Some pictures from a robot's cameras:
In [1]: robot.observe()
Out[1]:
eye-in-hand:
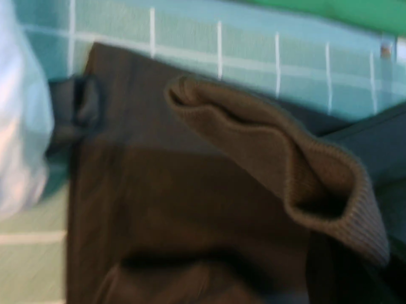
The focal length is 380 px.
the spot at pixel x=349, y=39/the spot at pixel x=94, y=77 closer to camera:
The spot at pixel x=94, y=77
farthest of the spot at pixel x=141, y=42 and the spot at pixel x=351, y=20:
The spot at pixel x=351, y=20
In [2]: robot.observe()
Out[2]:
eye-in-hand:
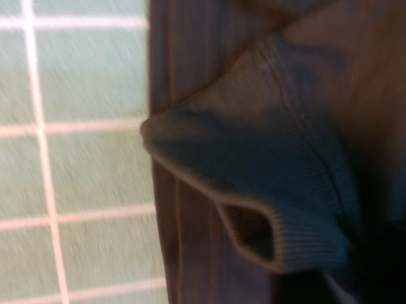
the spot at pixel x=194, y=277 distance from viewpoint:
16.6 cm
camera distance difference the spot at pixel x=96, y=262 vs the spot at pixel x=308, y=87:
2.4 cm
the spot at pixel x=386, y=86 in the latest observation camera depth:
14.0 cm
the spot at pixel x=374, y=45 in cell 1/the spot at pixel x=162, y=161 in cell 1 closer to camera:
The spot at pixel x=162, y=161 in cell 1
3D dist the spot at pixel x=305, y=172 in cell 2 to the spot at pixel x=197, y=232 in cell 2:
5.4 cm
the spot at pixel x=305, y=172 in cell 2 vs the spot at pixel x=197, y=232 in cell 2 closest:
The spot at pixel x=305, y=172 in cell 2
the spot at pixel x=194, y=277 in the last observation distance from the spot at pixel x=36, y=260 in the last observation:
6.7 cm
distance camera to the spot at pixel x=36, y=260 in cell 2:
15.7 cm
